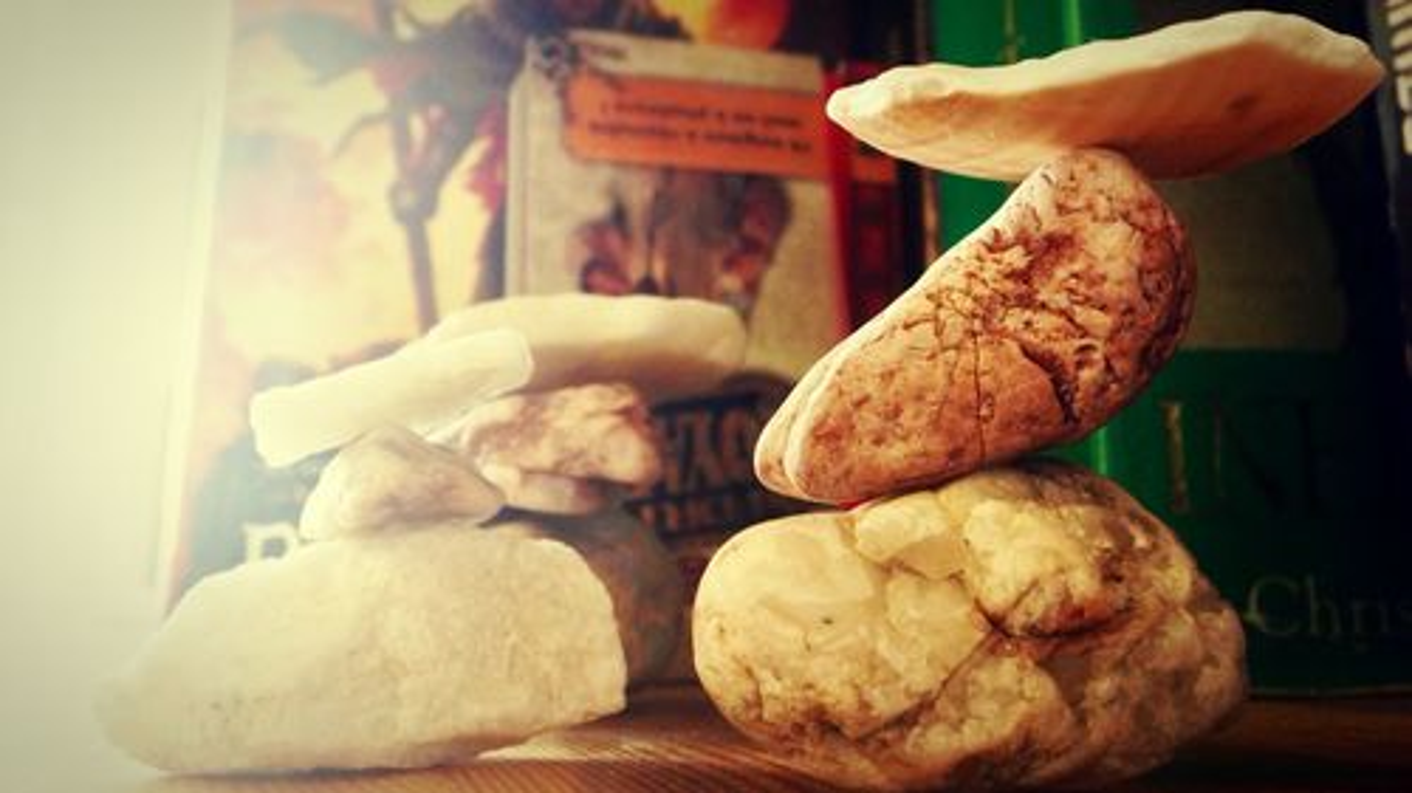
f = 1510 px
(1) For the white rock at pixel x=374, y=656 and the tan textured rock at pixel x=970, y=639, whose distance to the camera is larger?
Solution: The white rock is further away.
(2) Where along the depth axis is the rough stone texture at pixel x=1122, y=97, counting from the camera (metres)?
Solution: Roughly 0.189 m.
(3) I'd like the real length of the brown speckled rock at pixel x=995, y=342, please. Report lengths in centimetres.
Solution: Probably 6.3 cm.
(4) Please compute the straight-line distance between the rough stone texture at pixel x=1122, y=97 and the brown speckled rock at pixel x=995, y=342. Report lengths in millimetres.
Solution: Best guess: 35 mm.
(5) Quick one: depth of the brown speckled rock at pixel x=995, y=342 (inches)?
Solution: 7.7 in.
